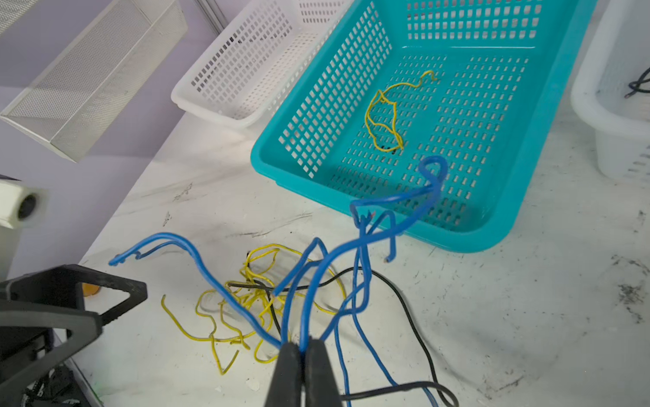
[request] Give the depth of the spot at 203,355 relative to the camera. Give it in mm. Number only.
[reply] 355
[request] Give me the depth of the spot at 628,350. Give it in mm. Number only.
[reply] 239
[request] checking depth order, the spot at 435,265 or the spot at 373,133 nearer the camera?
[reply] spot at 435,265
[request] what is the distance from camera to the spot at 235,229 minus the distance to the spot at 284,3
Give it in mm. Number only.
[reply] -163
